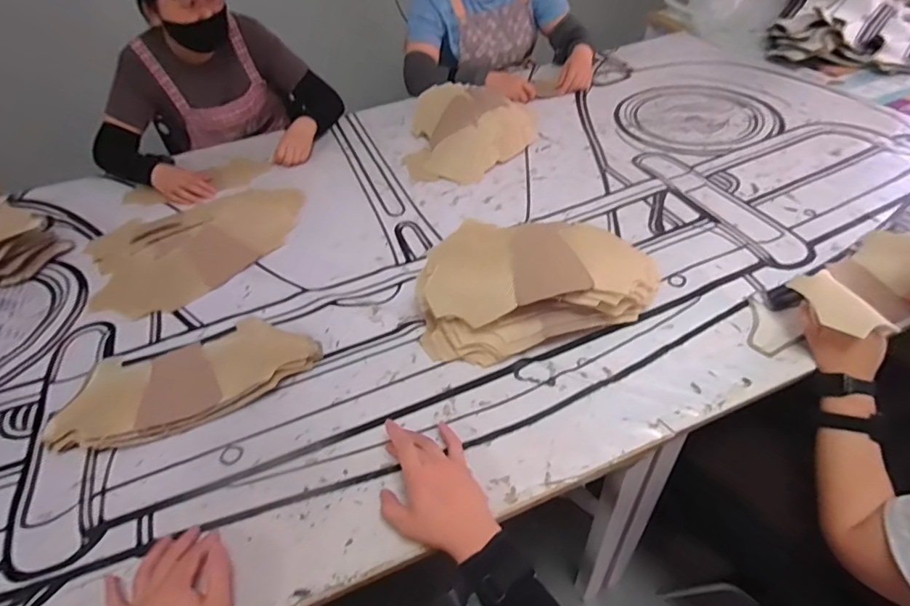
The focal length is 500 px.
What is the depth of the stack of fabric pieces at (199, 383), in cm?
74.3
